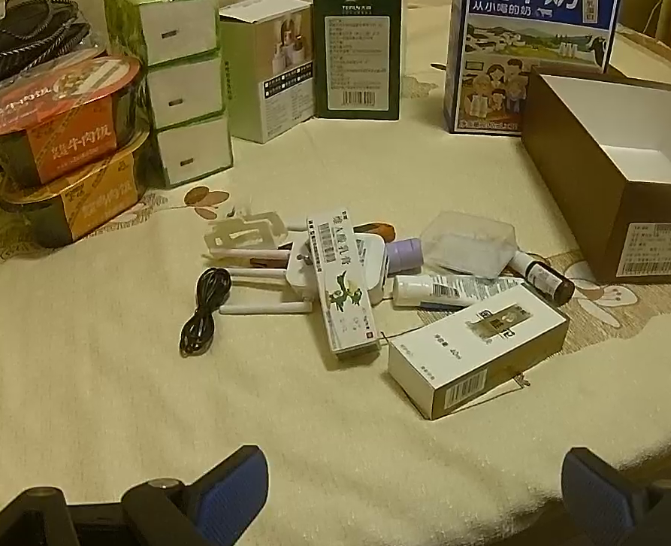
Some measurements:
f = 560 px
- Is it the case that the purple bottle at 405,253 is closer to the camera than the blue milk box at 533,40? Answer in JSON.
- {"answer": true}
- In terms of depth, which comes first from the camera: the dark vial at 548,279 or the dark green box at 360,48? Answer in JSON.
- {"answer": "dark vial"}
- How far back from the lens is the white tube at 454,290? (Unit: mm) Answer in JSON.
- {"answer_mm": 503}
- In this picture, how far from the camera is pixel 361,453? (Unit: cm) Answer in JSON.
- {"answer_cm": 39.0}
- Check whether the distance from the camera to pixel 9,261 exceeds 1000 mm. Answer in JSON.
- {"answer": false}
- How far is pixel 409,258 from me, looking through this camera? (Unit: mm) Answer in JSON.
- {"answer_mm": 537}
